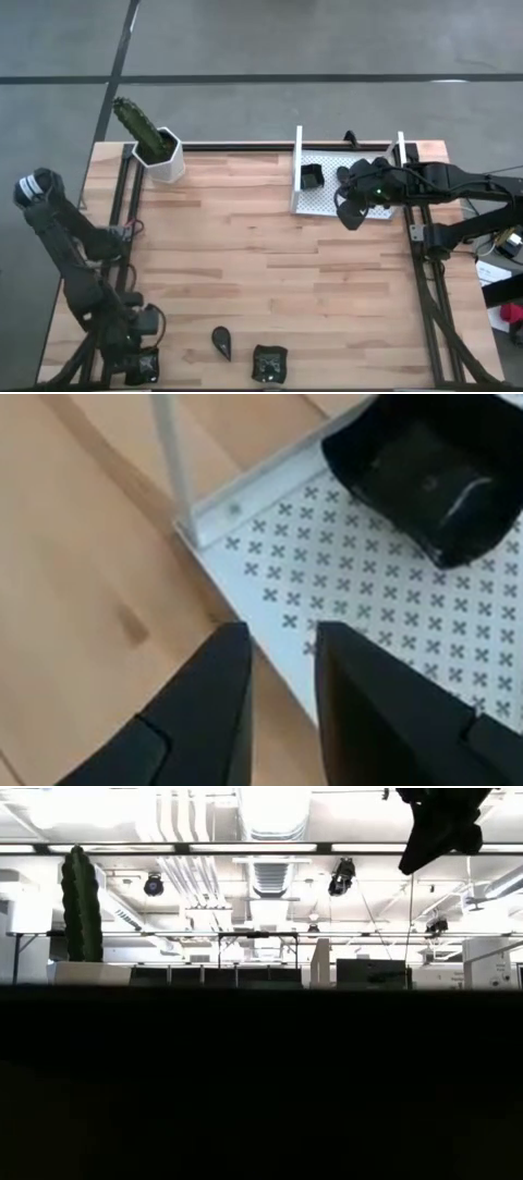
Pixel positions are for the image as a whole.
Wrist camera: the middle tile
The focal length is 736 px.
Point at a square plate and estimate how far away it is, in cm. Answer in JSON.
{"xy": [447, 460], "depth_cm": 37.2}
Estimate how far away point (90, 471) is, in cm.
38.1
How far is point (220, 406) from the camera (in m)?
0.39
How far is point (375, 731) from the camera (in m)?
0.08
